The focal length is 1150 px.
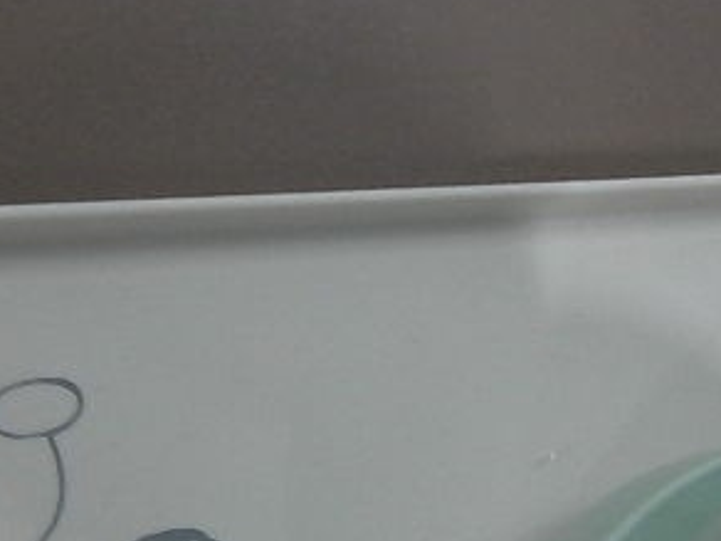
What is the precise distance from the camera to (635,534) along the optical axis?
0.229 meters

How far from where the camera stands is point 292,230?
0.261m

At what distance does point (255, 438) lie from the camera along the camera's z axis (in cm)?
25.8

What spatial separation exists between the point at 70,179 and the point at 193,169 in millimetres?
26

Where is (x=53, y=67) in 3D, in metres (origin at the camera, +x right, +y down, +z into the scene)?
(-0.064, -0.043, 0.248)

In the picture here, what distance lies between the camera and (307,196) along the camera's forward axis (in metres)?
0.256

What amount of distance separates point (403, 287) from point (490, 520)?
0.060m

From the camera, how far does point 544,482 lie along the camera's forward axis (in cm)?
27.9

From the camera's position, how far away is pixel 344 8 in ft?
0.879

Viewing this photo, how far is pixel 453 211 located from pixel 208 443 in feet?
0.253

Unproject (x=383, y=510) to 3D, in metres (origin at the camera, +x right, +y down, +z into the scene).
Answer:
(0.006, 0.056, 0.267)

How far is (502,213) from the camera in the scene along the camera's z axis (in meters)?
0.275

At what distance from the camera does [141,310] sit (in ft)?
0.825

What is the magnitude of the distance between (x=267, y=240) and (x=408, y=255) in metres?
0.034

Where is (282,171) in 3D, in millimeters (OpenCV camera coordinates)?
(-17, -22, 263)

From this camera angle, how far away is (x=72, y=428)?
24.6 centimetres

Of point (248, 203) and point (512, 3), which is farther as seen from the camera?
point (512, 3)

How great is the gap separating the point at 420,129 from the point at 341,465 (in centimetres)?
8.1
